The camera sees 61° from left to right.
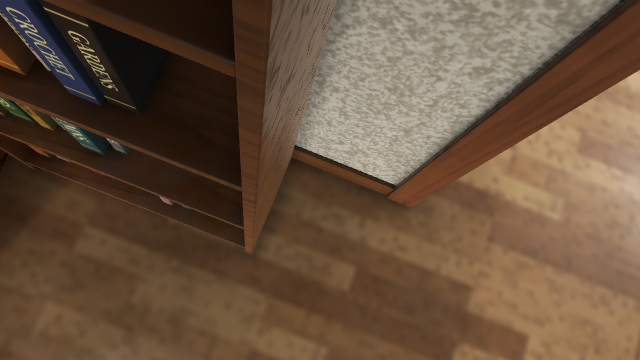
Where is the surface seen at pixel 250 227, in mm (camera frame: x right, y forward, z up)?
(-111, 857, -76)

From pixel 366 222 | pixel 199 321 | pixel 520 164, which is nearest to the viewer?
pixel 199 321

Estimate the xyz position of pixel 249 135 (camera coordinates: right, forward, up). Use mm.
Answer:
(-52, 395, 33)

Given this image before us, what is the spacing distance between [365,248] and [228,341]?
0.393 meters

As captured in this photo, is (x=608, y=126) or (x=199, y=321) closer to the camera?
(x=199, y=321)

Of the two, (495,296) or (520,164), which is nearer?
(495,296)

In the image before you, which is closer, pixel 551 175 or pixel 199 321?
pixel 199 321

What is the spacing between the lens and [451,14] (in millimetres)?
624

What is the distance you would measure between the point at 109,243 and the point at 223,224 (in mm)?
279

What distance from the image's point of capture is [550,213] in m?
1.419

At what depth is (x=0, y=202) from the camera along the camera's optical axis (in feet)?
4.092

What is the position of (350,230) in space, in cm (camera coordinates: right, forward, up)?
(7.6, 133.9, -12.6)

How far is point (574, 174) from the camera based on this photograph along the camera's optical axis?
145.3 cm

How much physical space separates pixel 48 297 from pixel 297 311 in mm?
565

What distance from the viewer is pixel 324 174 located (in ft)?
4.471

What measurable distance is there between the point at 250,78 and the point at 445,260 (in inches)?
45.07

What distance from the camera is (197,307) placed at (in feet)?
4.106

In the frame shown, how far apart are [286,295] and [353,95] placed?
0.572 metres

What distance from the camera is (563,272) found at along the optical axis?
1.387m

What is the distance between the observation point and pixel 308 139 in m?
1.220

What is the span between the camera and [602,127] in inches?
58.93

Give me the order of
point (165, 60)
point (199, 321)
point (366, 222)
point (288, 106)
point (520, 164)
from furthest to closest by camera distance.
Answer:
point (520, 164)
point (366, 222)
point (199, 321)
point (165, 60)
point (288, 106)

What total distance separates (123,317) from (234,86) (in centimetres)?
81.2
